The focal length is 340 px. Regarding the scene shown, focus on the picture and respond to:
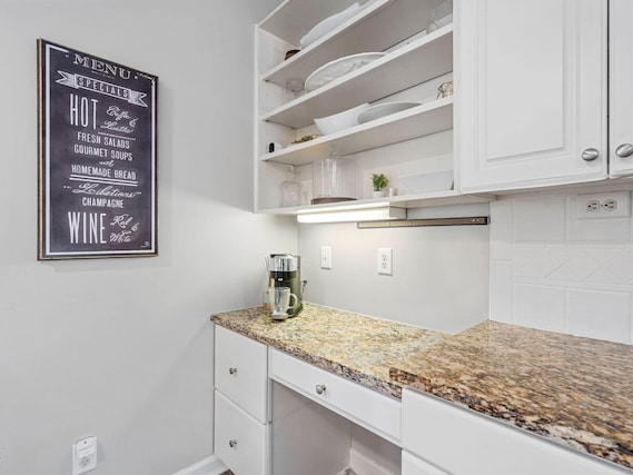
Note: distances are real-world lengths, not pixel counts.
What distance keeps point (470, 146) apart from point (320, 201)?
0.70 meters

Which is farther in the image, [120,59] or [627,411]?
[120,59]

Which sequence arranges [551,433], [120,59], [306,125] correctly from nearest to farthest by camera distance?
[551,433], [120,59], [306,125]

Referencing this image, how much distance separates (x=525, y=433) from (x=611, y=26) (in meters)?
0.92

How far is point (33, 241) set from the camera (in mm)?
1226

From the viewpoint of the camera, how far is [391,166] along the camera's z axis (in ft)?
5.09

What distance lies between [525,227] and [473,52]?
0.60 metres

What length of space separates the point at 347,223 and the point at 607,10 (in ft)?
3.95

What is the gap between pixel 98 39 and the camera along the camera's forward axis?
1.36 metres

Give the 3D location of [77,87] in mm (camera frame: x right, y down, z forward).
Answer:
(-917, -576, 1298)

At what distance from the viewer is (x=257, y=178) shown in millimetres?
1861

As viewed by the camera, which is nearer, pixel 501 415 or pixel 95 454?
pixel 501 415

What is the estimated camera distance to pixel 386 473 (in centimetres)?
162

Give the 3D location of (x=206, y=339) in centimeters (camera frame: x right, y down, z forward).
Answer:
(-55, 51, 169)

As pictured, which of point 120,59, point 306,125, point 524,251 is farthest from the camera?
point 306,125

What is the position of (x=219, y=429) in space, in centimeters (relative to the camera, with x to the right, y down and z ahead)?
(-47, 94, 165)

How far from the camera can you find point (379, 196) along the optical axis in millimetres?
1476

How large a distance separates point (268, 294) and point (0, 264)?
0.99m

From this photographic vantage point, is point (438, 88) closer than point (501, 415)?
No

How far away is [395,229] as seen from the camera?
1558 millimetres

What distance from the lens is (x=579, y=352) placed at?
0.92 m

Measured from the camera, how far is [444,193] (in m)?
1.10

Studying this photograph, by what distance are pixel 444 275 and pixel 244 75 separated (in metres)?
1.46
